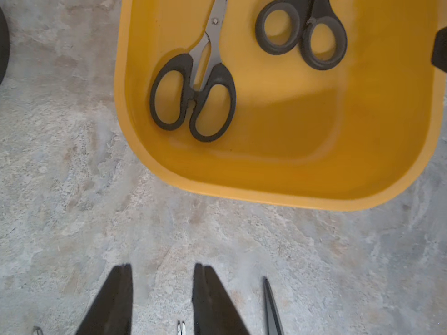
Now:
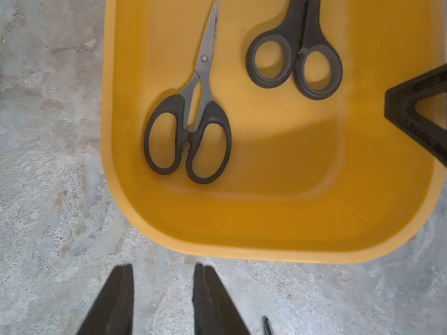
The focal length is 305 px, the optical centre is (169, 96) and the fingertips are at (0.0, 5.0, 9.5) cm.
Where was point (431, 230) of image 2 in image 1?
[426, 201]
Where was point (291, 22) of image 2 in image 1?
out of view
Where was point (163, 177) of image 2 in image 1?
[167, 132]
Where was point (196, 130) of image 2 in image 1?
[202, 89]
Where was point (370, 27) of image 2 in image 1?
[380, 1]
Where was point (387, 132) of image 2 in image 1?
[386, 103]
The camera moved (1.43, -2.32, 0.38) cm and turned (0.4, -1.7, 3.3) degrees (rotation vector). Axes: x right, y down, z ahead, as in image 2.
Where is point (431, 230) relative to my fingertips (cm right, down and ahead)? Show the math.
Same point in image 1: (426, 201)
Lens distortion: small
With the camera's turn undone = (426, 201) rotated by (-0.4, 1.7, -3.3) degrees = (448, 191)
Disparity in y = 191 - 230 = -39 px
Pixels from centre = 191 - 96 = 95 px
Depth = (focal length * move down - pixels from centre * move ahead) / disparity = (305 * (-2.32) - 95 * 0.38) / (-39) = (-707.6 - 36.1) / (-39) = -743.7 / (-39) = 19.1 cm
Right of the camera: about 16.5 cm
Down from the camera: about 7.8 cm
Offset = (right, down, depth) - fingertips = (16.5, 7.8, 19.1) - (0.0, 5.0, 9.5) = (16.5, 2.8, 9.6) cm
Is that point where the fingertips would close? no
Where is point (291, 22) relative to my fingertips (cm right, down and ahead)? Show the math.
Same point in image 1: out of view, so can't triangulate
Estimated depth: about 20.1 cm
Right of the camera: about 8.1 cm
Down from the camera: about -4.6 cm
Offset = (right, down, depth) - fingertips = (8.1, -4.6, 20.1) - (0.0, 5.0, 9.5) = (8.1, -9.6, 10.6) cm
Is that point where the fingertips would close? no
